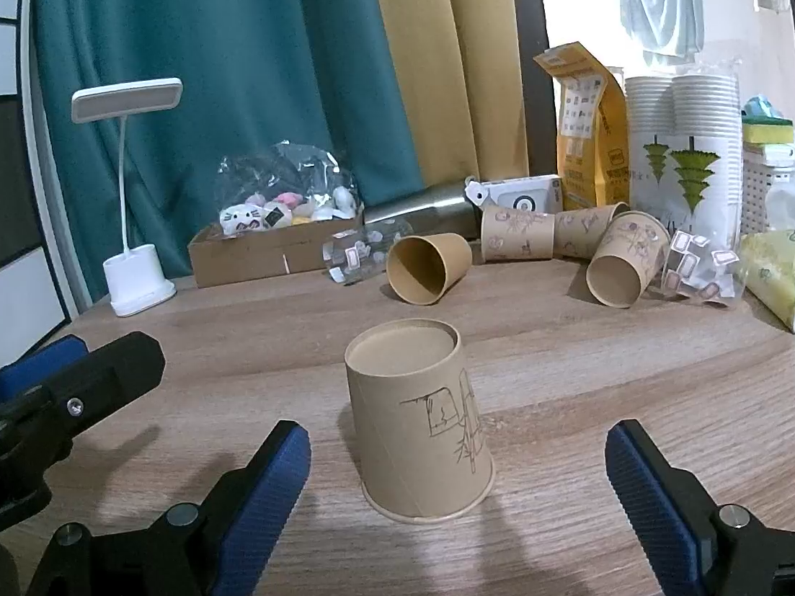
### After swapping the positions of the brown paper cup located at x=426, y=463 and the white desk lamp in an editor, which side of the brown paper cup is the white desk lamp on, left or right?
right

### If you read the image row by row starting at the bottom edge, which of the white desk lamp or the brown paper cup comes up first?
the brown paper cup

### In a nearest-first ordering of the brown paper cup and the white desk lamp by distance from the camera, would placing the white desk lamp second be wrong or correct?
correct

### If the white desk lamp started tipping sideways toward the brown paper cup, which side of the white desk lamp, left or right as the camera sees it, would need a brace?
right

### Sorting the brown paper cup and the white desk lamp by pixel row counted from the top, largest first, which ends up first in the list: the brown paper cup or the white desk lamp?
the brown paper cup

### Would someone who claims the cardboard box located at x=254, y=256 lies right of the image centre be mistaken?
yes

